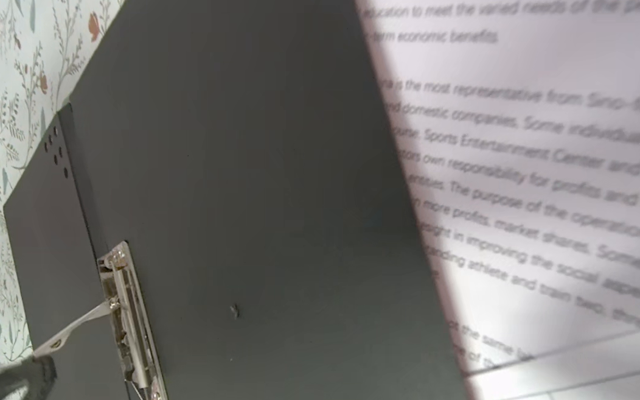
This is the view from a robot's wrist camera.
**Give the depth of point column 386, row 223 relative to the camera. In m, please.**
Approximately 0.132 m.

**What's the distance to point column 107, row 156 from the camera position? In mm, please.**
Approximately 264 mm.

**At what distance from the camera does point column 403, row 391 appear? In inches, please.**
Approximately 5.2 in.

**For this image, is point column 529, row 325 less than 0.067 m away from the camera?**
No.

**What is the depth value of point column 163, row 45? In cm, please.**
Approximately 21.0 cm.

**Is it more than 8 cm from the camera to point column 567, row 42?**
Yes.

